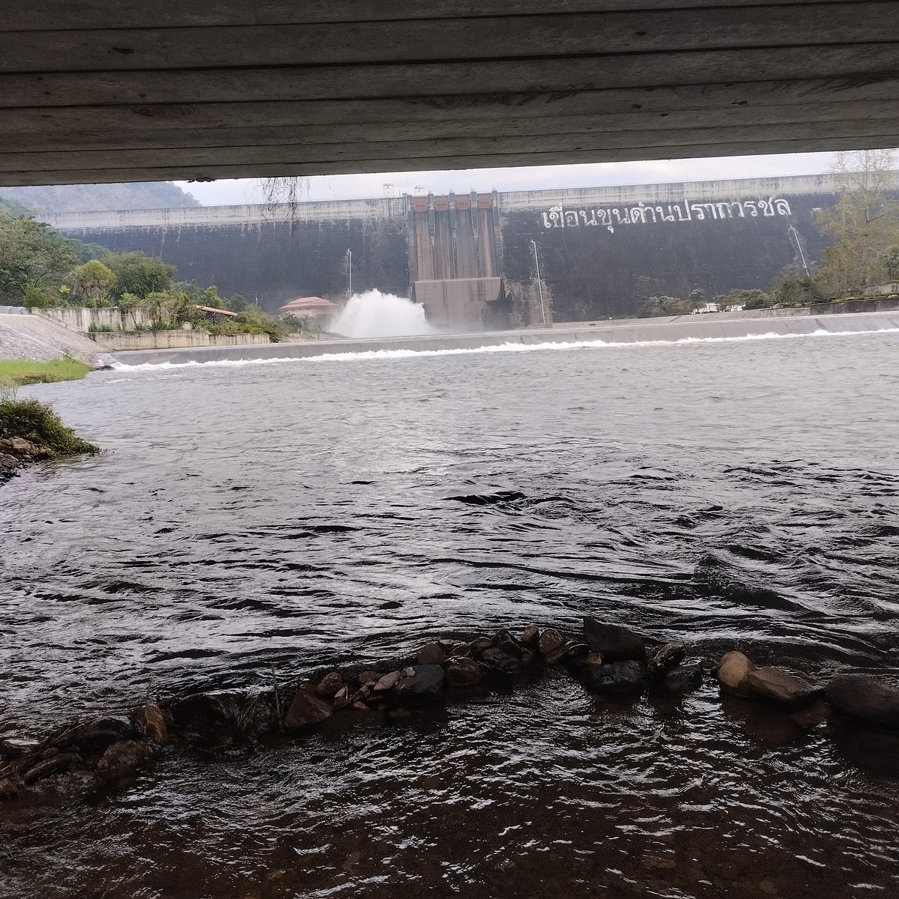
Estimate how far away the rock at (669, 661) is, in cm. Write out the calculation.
Endpoints: (647, 669), (685, 646)
Actual span ≈ 15.9 cm
Apparent span = sqrt((685 - 647)^2 + (669 - 646)^2) = 44 px
Focal length ≈ 780 px
Distance = focal length * actual span / apparent span = 780 * 15.9 / 44 = 281.9 cm
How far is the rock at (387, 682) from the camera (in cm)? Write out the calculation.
Endpoints: (374, 690), (400, 671)
Actual span ≈ 11.7 cm
Apparent span = sqrt((400 - 374)^2 + (690 - 671)^2) = 32 px
Distance = focal length * actual span / apparent span = 780 * 11.7 / 32 = 285.2 cm
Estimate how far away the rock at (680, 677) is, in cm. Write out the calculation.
Endpoints: (662, 681), (704, 672)
Actual span ≈ 15.2 cm
Apparent span = sqrt((704 - 662)^2 + (681 - 672)^2) = 43 px
Distance = focal length * actual span / apparent span = 780 * 15.2 / 43 = 275.7 cm
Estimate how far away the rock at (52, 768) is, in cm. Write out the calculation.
Endpoints: (23, 780), (79, 755)
Actual span ≈ 18.2 cm
Apparent span = sqrt((79 - 23)^2 + (780 - 755)^2) = 61 px
Distance = focal length * actual span / apparent span = 780 * 18.2 / 61 = 232.7 cm
